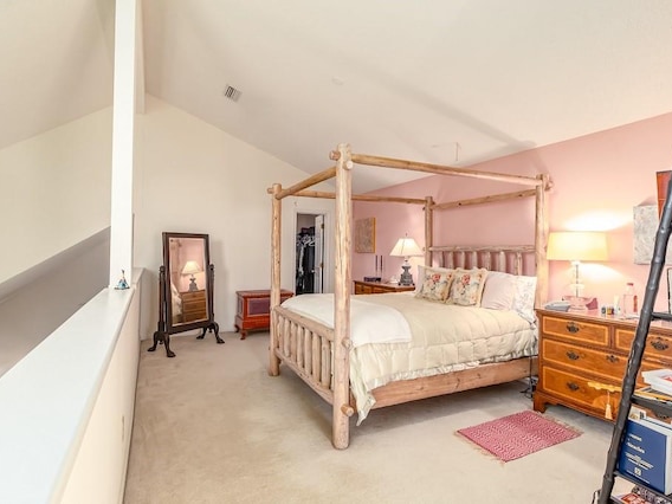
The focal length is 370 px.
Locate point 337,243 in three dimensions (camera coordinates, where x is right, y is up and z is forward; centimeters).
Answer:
(1, 6, 263)

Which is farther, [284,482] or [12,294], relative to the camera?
[12,294]

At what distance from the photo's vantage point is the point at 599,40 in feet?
7.80

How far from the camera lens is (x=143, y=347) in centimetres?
475

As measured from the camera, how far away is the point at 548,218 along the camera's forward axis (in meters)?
3.56

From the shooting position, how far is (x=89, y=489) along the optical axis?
86cm

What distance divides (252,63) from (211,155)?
7.27 ft

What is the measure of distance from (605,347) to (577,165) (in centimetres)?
159

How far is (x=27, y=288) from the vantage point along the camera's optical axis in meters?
4.70

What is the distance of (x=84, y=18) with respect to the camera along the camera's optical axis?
279 centimetres

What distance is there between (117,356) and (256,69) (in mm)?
3208

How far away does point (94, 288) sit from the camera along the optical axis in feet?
16.7

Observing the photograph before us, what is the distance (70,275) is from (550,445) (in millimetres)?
5692

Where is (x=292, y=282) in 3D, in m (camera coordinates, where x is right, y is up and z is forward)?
(-0.74, -0.51, 6.30)

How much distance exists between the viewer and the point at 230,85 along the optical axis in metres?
4.28

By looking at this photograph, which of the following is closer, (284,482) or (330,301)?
(284,482)

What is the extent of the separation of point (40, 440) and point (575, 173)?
3943 mm

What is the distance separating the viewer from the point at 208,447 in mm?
2398

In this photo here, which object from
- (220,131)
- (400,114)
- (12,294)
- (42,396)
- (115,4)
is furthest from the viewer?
(220,131)

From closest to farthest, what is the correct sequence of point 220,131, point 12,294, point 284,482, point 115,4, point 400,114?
point 284,482, point 115,4, point 400,114, point 12,294, point 220,131

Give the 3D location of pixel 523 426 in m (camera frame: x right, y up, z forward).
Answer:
(1.37, -1.28, 2.81)

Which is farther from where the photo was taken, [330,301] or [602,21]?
[330,301]

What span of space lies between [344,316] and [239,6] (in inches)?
101
